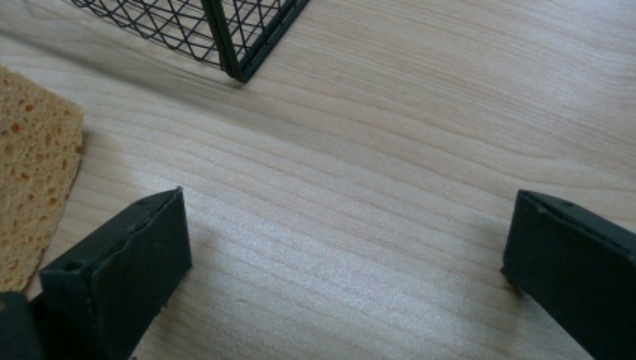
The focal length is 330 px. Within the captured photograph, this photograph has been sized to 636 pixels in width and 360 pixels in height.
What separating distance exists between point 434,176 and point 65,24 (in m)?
0.168

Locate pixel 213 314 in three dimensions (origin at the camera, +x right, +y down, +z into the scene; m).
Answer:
(-0.029, 0.037, 0.090)

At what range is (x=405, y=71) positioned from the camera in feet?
0.424

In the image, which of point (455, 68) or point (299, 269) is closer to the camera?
point (299, 269)

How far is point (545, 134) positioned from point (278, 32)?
0.110 metres

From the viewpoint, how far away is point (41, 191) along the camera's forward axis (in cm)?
9.6

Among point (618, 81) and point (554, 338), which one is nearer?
point (554, 338)

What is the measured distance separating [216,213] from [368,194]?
4.9 cm

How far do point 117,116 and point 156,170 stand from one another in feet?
0.099

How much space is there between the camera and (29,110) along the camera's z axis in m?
0.090

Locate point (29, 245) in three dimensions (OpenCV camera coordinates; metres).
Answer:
(-0.083, 0.019, 0.094)

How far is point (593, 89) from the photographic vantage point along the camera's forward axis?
125mm

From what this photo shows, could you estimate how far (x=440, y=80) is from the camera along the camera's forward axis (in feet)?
0.417

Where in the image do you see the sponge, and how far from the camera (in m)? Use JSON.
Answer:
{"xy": [33, 180], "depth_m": 0.094}

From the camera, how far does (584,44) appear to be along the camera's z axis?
136 millimetres

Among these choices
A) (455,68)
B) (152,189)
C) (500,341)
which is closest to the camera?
(500,341)

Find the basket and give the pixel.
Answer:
(233, 36)

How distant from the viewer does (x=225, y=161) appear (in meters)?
0.111

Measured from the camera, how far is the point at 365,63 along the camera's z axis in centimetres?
13.1
